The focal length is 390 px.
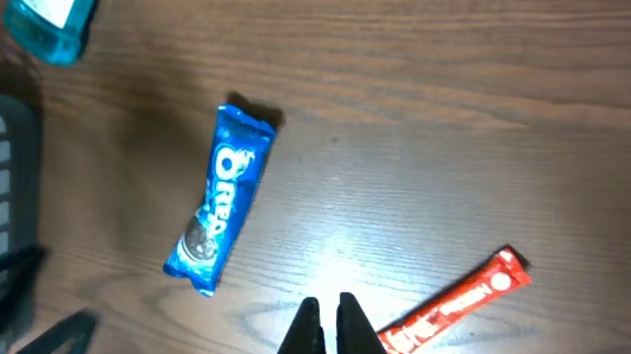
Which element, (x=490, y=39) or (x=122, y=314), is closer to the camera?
(x=490, y=39)

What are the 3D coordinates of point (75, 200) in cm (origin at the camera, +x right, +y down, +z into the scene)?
(-27.7, 2.7, 44.6)

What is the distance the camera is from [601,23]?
0.937 ft

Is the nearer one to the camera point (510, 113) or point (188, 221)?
point (510, 113)

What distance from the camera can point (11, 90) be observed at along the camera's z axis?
43.9cm

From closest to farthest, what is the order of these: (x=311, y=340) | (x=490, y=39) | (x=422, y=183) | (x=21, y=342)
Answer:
(x=311, y=340), (x=490, y=39), (x=422, y=183), (x=21, y=342)

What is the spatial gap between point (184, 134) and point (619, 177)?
1.275ft

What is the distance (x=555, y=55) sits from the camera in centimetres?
29.7

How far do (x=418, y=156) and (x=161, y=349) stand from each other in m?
0.376

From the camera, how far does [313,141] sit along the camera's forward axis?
1.185 feet

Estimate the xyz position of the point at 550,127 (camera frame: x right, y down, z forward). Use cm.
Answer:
(19.0, -4.0, 30.8)

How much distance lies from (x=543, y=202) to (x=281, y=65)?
25.7 centimetres

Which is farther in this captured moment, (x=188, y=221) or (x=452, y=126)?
(x=188, y=221)

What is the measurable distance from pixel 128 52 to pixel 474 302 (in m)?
0.411

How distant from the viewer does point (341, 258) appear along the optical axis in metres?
0.377

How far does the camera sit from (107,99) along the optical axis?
40.9 centimetres

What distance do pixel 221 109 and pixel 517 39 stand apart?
257mm

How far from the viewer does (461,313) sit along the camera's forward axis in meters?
0.345

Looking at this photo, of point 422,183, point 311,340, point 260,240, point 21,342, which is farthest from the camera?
point 21,342

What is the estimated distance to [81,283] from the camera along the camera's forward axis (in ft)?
1.539

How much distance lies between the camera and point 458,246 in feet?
1.130

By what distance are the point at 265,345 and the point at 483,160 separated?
0.295 m

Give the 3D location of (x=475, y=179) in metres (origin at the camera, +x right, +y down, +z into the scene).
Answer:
(0.138, 0.003, 0.330)
